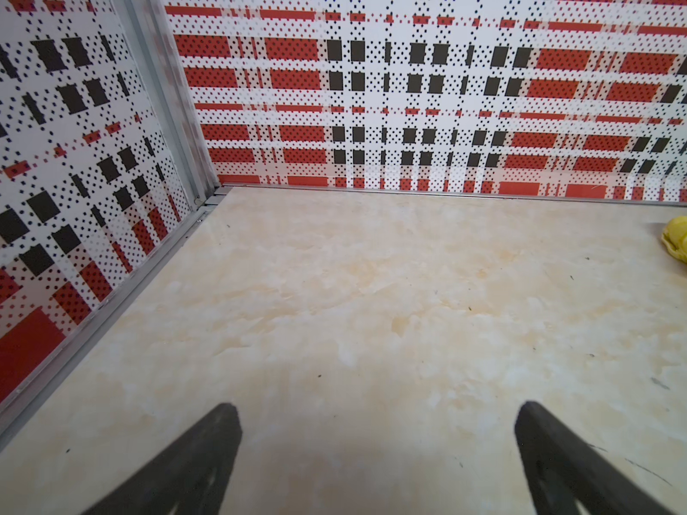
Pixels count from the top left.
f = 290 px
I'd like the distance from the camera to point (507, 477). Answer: 164 millimetres
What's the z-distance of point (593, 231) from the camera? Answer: 344 millimetres
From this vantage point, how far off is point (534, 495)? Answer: 77 millimetres
